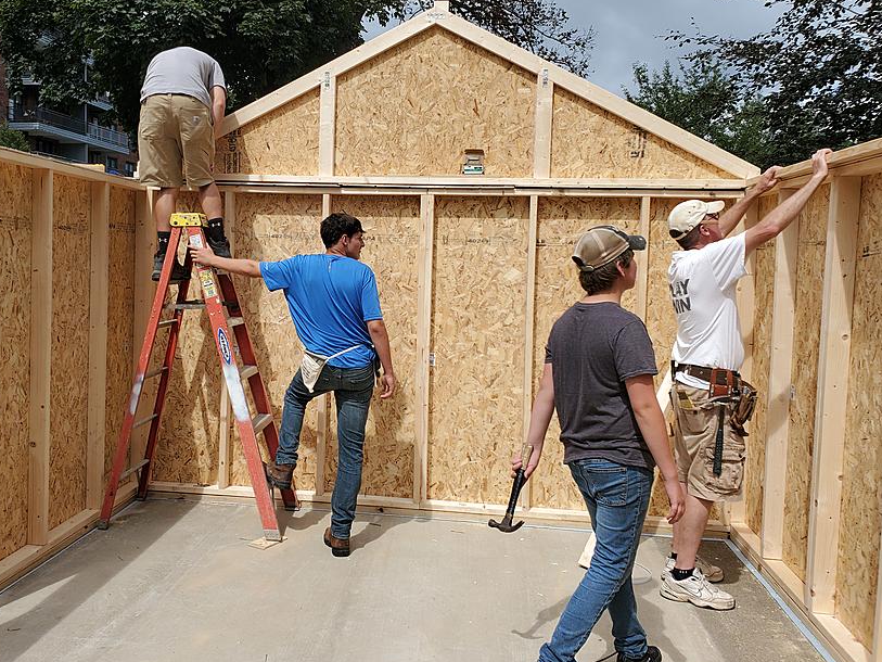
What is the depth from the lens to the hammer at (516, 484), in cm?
288.7
